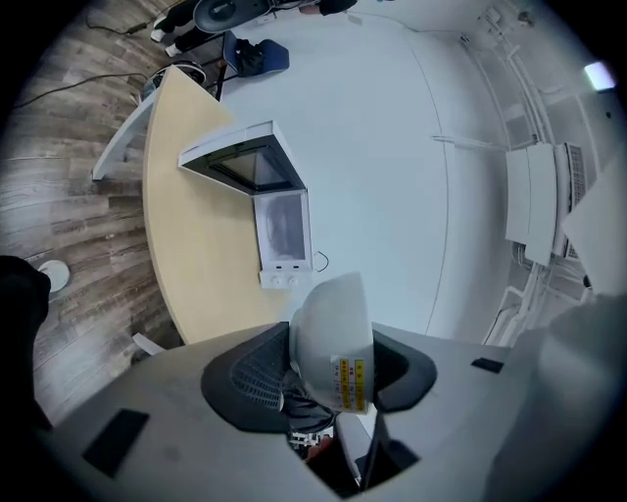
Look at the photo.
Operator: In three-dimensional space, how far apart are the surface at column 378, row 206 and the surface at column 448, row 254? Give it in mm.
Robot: 791mm
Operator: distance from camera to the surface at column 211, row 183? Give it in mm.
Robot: 343mm
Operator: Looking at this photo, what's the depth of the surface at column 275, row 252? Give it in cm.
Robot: 63.2cm
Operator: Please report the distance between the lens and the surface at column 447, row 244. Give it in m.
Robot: 1.028m
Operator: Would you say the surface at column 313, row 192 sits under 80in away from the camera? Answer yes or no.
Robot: Yes
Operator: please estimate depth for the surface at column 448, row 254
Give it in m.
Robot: 1.045m
